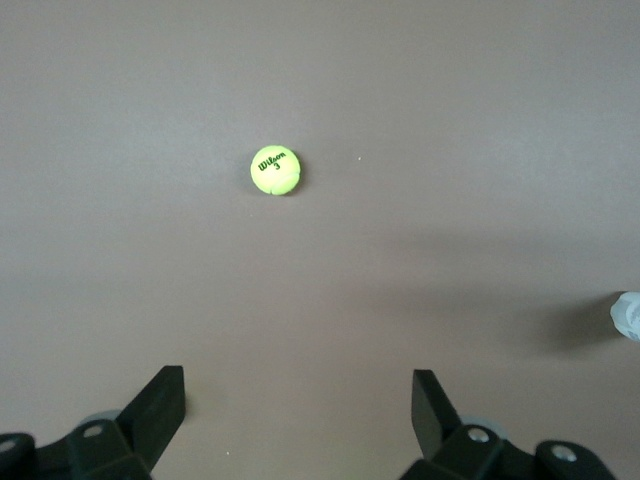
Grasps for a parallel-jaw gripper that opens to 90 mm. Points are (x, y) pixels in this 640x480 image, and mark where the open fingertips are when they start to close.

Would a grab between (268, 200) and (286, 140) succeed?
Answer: Yes

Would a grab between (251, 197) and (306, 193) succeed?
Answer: No

